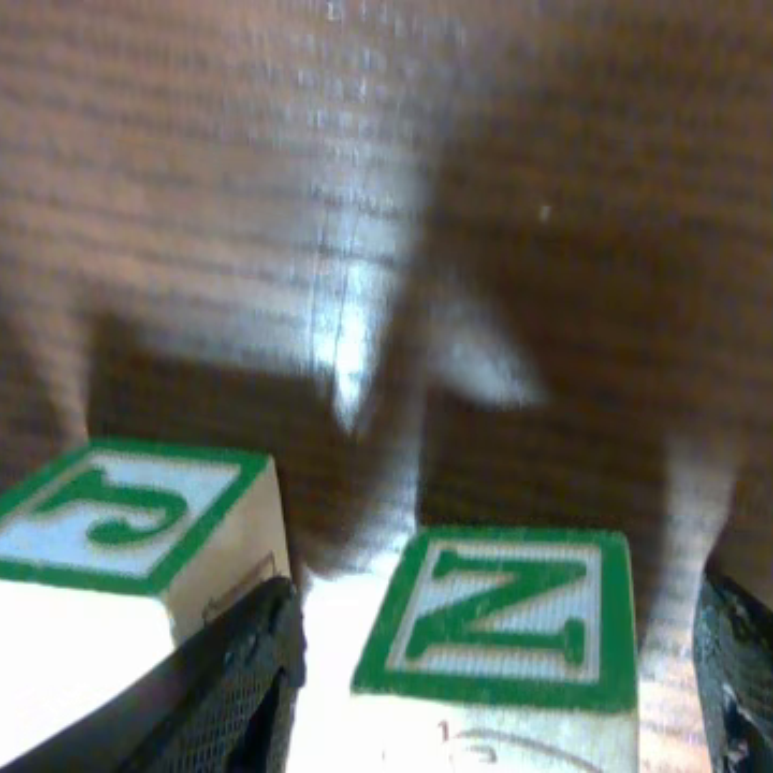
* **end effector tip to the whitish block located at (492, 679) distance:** 2.6 centimeters.
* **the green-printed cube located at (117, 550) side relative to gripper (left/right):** Left.
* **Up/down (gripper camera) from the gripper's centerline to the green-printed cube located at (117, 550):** Up.
